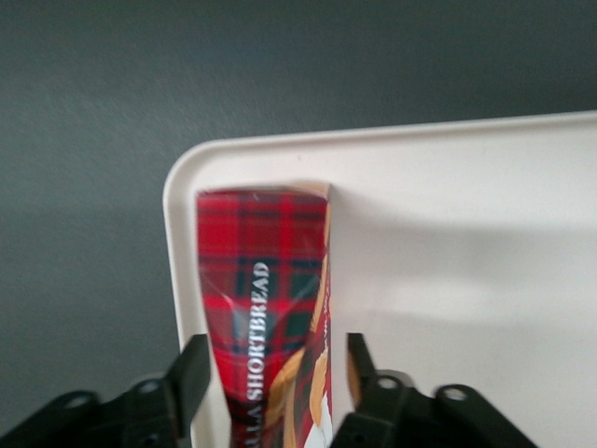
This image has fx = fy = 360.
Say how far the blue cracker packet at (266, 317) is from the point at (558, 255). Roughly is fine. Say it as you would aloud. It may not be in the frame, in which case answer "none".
none
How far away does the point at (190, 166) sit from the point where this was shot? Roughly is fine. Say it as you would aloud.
eight inches
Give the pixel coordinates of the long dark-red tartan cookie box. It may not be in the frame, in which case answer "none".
(264, 317)
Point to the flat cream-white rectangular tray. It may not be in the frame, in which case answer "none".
(467, 260)
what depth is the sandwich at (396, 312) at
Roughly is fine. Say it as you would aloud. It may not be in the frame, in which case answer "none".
none
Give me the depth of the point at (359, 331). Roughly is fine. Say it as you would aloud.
nine inches
